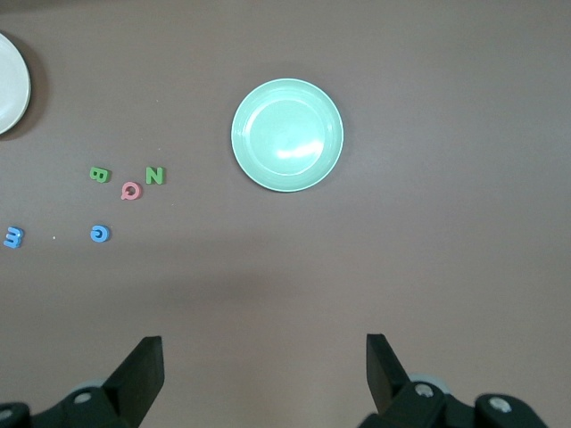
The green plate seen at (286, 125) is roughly 197 mm across.
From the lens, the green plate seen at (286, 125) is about 627 mm away.
